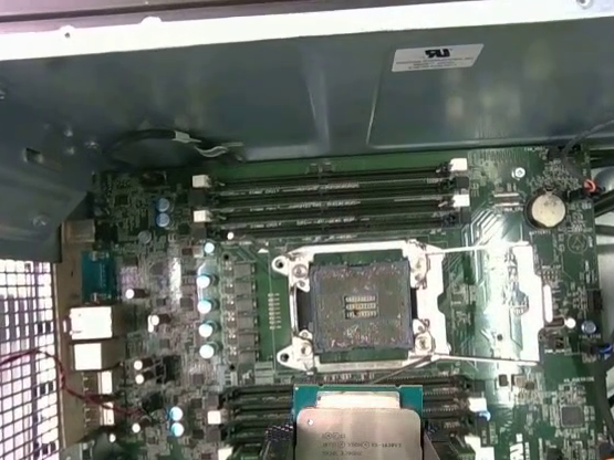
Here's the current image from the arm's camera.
Not the length, the width: how wide is the coin battery?
2.4 cm
closer one? the cpu / the socket
(a) the cpu
(b) the socket
a
